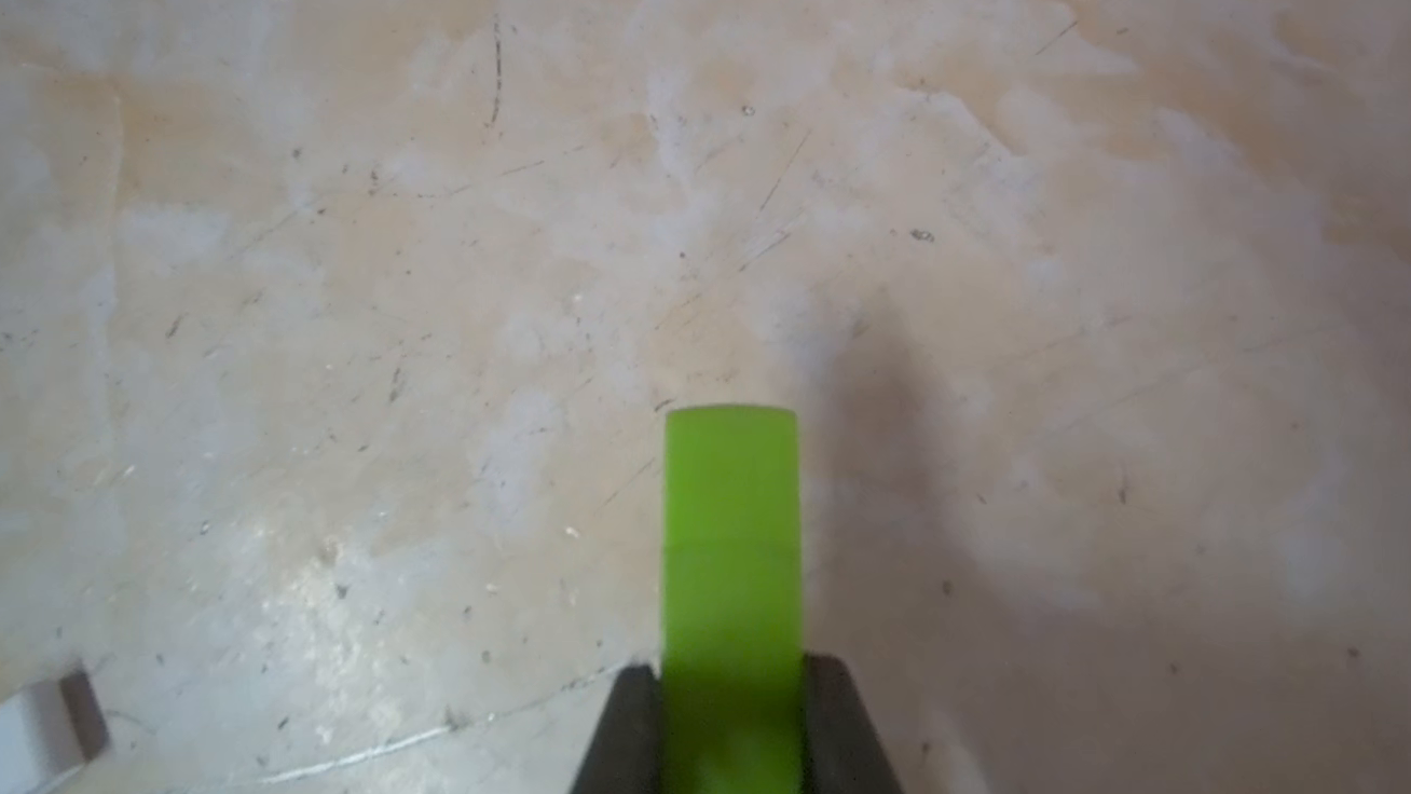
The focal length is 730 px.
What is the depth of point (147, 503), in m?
0.142
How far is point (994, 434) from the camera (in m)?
0.128
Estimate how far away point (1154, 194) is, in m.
0.134
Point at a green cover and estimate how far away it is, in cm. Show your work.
Position in the image: (735, 514)
Endpoints: (663, 654), (801, 655)
Apparent span = sqrt((801 - 663)**2 + (655 - 654)**2) = 138 px
Actual span ~ 1.7 cm
Distance = focal length * actual span / apparent span = 730 * 1.7 / 138 = 9.0 cm
